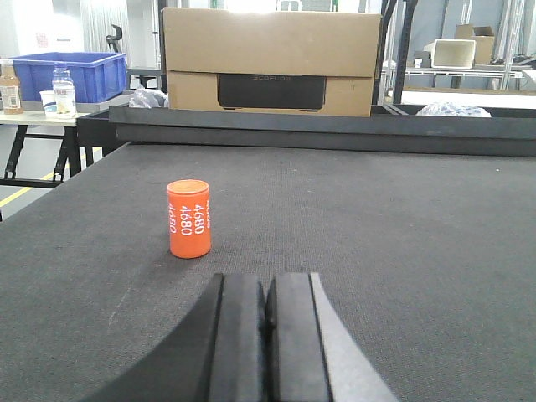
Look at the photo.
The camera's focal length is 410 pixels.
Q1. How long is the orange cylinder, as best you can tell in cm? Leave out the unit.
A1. 8.7

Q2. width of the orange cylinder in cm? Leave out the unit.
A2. 4.4

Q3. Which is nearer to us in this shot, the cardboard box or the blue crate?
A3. cardboard box

